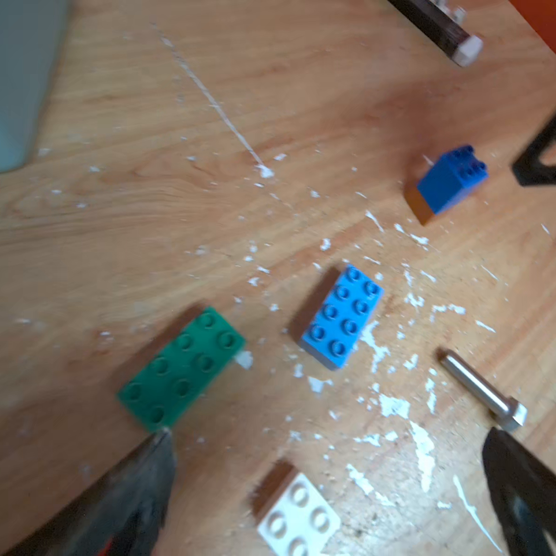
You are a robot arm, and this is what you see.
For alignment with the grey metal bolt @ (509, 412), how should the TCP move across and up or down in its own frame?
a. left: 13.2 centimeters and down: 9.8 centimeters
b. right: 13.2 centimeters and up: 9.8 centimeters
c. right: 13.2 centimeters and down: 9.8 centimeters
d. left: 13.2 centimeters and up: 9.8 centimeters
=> c
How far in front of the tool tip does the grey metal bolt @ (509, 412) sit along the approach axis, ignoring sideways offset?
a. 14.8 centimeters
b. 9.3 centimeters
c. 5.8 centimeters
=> b
